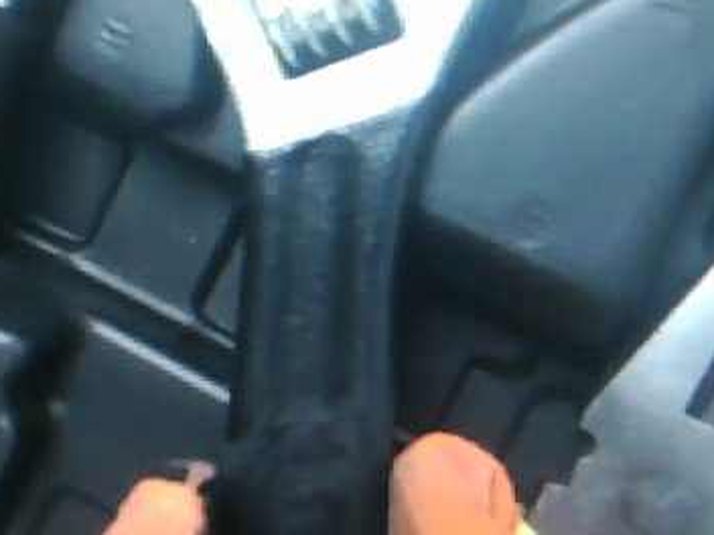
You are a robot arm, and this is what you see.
distance camera to the adjustable wrench at pixel 313,286 ... 10.9 cm
the point at 684,55 distance from viewpoint ... 11.4 cm
the point at 199,367 depth from viewpoint ... 13.1 cm
distance camera to the point at 518,153 ... 11.6 cm
camera-to-point at 520,379 distance ... 12.9 cm
camera range to the point at 518,157 ... 11.6 cm
d(the adjustable wrench at pixel 313,286, the point at 548,375) ... 3.7 cm
